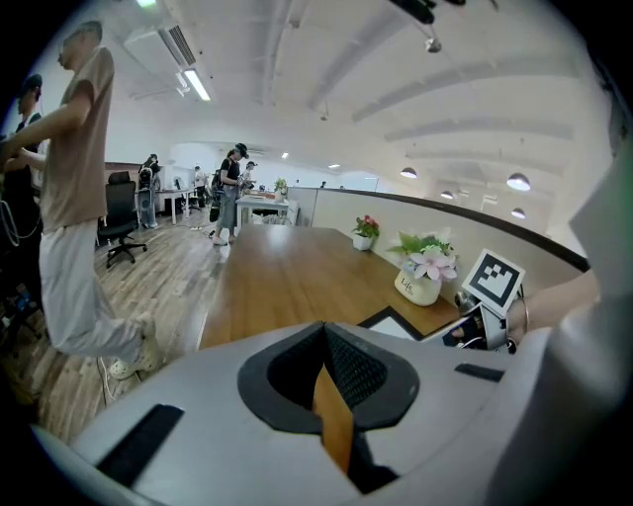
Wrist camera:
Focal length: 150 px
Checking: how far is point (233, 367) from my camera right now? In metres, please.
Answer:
The z-distance from the camera to point (233, 367) is 0.05 metres.
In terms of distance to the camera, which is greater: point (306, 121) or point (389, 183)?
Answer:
Between point (389, 183) and point (306, 121), the one that lies farther from the camera is point (389, 183).
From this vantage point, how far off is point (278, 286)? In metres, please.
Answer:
The camera sees point (278, 286) at a depth of 0.33 metres.
